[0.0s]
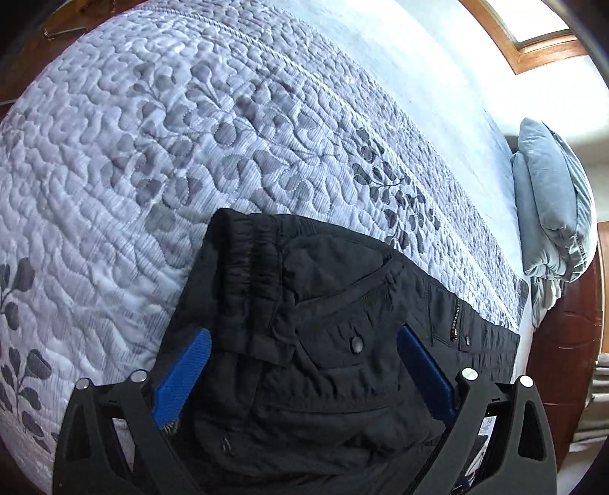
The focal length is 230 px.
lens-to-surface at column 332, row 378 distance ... 156 mm
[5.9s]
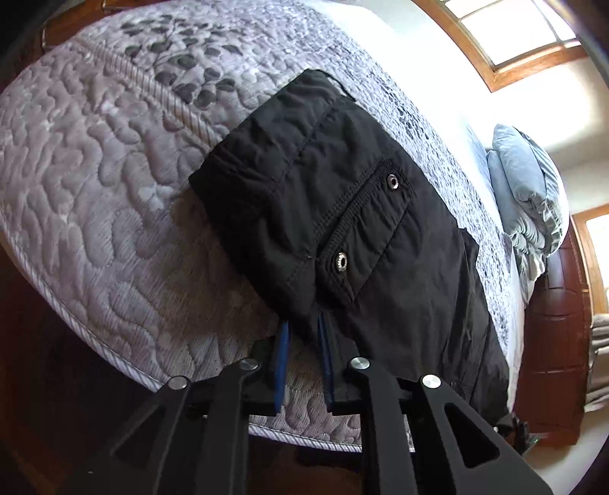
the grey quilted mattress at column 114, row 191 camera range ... 100 mm
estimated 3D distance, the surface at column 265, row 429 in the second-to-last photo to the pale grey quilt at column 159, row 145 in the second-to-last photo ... 218 mm
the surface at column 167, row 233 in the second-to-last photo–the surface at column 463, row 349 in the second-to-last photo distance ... 410 mm
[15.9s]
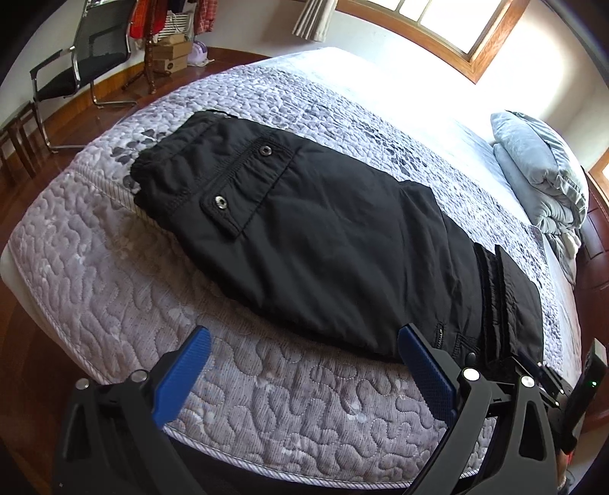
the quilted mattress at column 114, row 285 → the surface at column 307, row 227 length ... 179 mm
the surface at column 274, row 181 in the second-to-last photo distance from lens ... 122 mm
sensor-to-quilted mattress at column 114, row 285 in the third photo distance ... 151 mm
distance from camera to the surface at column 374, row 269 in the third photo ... 203 mm
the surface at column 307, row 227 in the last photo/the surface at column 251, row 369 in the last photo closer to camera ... the surface at column 251, row 369 in the last photo
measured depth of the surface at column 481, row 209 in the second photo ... 645 mm
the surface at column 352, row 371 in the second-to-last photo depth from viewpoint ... 73 mm
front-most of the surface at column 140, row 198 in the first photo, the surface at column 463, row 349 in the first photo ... the surface at column 140, row 198 in the first photo
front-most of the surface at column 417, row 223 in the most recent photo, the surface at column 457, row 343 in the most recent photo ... the surface at column 457, row 343 in the most recent photo
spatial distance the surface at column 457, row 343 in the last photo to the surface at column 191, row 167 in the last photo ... 313 mm
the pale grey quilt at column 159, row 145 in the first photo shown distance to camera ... 136 mm
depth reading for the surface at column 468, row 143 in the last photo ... 865 mm
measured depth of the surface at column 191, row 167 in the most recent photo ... 167 mm
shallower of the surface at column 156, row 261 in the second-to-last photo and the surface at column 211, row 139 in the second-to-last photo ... the surface at column 156, row 261 in the second-to-last photo
